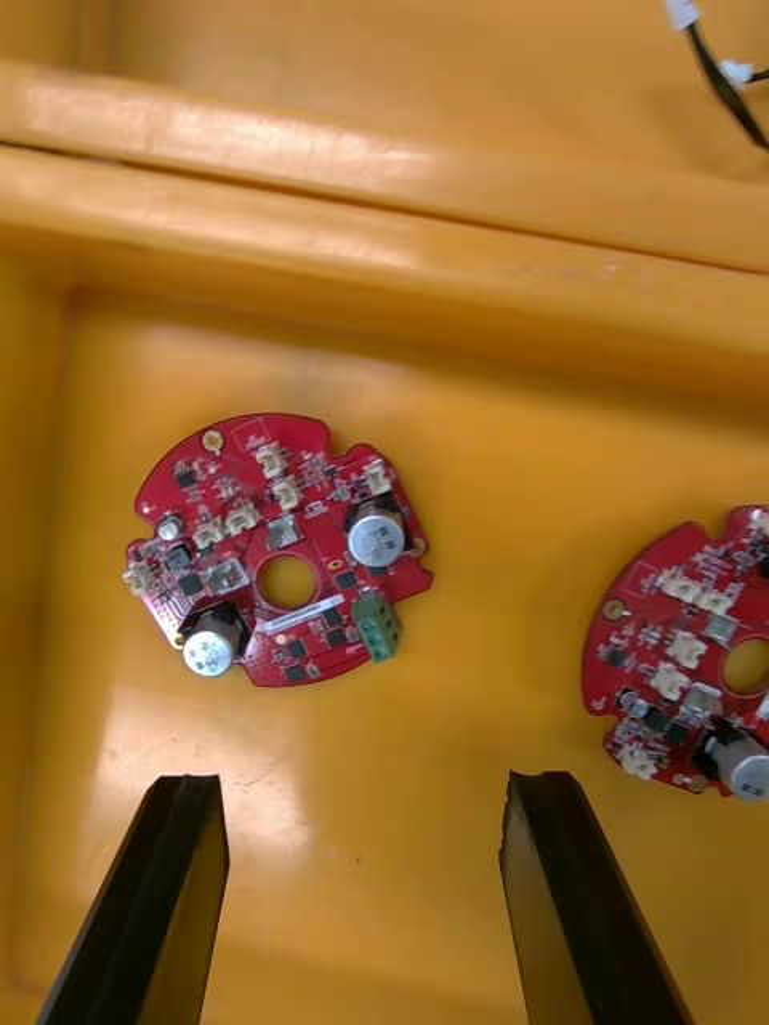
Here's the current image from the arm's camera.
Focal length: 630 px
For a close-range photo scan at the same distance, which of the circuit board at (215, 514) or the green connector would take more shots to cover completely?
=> the circuit board
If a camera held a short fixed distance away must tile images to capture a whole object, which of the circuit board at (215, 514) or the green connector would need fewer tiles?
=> the green connector
